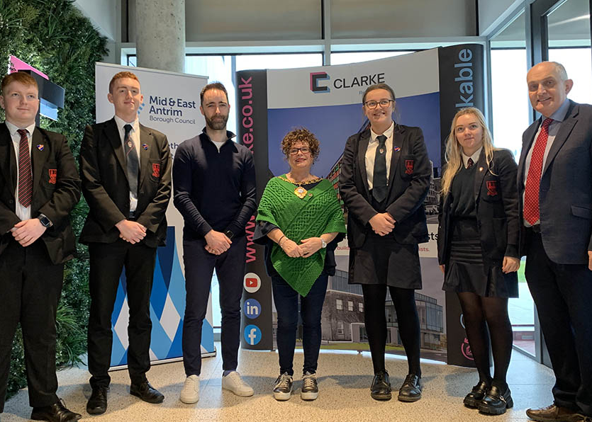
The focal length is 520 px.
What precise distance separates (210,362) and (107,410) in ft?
3.55

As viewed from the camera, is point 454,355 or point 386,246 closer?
point 386,246

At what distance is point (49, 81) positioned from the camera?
3499 millimetres

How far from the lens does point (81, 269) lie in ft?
12.9

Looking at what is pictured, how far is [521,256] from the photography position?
8.70ft

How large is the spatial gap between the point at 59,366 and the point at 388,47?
3.93 metres

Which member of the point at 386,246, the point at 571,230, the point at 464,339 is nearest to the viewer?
the point at 571,230

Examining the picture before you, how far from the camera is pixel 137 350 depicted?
293 centimetres

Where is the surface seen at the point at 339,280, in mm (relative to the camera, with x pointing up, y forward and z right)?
(-548, 4049, 344)

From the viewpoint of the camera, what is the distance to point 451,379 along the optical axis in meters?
3.35

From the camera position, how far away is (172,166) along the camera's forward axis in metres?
3.05

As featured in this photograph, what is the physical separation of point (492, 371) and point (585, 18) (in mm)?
2375

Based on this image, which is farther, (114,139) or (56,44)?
(56,44)

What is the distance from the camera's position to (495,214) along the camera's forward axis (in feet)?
8.84

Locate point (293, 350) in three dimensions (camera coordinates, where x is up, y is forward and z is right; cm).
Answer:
(-80, 297, -2)

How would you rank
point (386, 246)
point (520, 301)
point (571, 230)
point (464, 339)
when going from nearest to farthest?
point (571, 230), point (386, 246), point (464, 339), point (520, 301)

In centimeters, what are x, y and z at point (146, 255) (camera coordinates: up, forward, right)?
(-25, 289, -84)

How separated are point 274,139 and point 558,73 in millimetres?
2149

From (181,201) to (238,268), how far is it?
1.69ft

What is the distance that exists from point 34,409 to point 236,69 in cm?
343

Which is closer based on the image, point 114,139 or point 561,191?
point 561,191

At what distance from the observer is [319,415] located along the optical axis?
268 cm

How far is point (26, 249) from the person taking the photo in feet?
8.06
